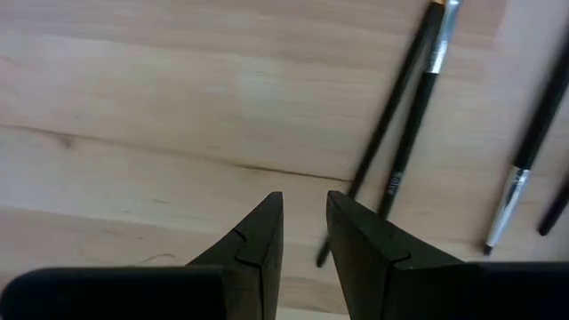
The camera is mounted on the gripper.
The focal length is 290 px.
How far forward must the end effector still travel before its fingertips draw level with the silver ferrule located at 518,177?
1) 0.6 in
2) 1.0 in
2) 1.0 in
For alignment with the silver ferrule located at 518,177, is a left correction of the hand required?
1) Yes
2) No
2) No
